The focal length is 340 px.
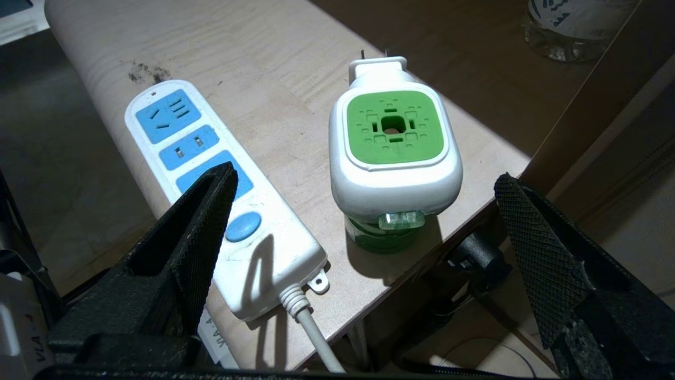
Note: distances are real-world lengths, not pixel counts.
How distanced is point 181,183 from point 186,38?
18.5cm

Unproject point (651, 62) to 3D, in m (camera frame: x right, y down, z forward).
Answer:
(0.112, -0.047, 0.120)

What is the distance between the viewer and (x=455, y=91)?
0.256 metres

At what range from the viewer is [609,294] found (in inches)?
2.78

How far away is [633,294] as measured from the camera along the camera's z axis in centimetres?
7.1

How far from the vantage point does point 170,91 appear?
235 mm

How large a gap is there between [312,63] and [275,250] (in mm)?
176

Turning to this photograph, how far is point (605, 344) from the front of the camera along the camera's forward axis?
6.7 centimetres

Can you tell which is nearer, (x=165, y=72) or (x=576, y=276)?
(x=576, y=276)

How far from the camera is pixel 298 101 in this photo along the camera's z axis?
263 mm

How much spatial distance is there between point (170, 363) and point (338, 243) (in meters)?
0.152

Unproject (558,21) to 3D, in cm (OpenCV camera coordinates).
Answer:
(15.5, -12.1, 23.6)

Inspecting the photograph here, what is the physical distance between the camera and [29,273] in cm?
45.2

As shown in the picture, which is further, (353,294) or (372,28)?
(372,28)

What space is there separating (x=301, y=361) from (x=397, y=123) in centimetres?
13.5

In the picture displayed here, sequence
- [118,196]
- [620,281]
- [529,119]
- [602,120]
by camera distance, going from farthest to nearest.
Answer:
[118,196] → [529,119] → [602,120] → [620,281]

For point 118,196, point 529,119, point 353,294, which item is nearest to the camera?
point 353,294

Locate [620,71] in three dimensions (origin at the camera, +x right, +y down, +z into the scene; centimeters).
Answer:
(11.0, -4.7, 13.0)

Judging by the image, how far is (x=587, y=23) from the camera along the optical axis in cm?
22.6

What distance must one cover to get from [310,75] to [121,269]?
0.233 metres

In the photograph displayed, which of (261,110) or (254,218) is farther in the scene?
(261,110)

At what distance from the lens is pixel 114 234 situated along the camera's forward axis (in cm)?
112.2

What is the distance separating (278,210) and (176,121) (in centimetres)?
9.9
